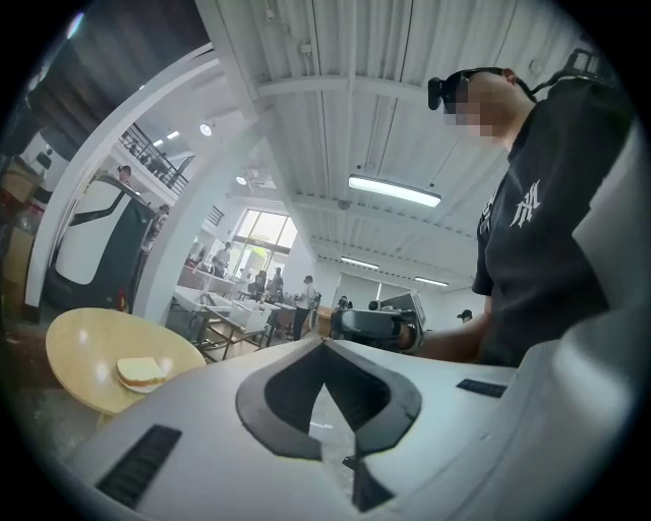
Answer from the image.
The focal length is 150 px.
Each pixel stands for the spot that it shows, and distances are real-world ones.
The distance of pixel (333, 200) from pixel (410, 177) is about 1.3 metres.
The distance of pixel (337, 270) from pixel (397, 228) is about 1.9 metres.
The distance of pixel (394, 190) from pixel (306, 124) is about 1.2 metres.
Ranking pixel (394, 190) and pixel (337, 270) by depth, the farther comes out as pixel (337, 270).
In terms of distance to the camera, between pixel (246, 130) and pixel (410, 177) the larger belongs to pixel (410, 177).
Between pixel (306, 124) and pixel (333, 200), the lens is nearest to pixel (306, 124).
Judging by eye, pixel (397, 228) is 2.8 metres from the camera.
